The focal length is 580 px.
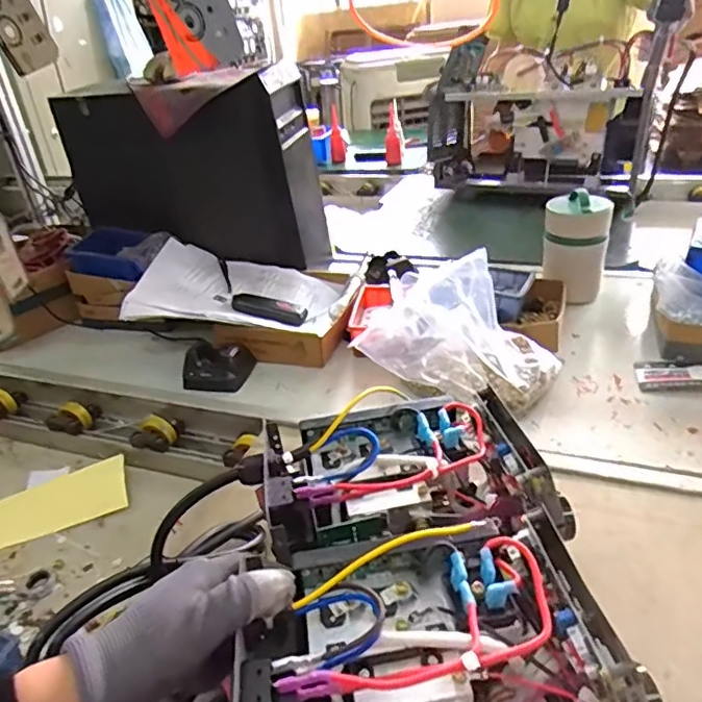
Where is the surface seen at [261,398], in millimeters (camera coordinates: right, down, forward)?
(-118, 63, 774)

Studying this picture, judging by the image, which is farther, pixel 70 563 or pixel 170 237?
pixel 170 237

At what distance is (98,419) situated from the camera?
0.839 meters

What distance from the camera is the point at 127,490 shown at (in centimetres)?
76.0

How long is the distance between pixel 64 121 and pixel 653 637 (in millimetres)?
1059

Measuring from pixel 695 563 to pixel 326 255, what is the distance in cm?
82.6

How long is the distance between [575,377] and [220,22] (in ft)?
1.899

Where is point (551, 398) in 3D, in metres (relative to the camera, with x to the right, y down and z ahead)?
(0.250, 0.059, 0.725)

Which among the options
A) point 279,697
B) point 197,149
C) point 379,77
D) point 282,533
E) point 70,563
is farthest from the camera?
point 379,77

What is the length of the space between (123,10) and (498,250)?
1.994 meters

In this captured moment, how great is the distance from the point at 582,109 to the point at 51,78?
4.380 ft

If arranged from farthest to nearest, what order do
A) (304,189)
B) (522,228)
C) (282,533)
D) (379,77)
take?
(379,77) → (522,228) → (304,189) → (282,533)

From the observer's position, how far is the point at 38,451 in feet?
2.671

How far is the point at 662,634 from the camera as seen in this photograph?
0.455m

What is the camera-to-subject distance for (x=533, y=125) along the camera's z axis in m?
1.299

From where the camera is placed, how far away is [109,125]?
3.047ft

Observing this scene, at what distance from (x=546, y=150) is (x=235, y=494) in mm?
1030

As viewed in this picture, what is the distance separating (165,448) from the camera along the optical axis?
2.511 feet

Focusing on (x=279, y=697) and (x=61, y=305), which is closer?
(x=279, y=697)

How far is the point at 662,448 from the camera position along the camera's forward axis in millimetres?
632

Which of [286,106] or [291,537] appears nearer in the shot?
[291,537]

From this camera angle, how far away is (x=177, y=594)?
0.317 m

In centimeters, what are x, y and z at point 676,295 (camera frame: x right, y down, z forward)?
(42.8, -7.3, 76.7)
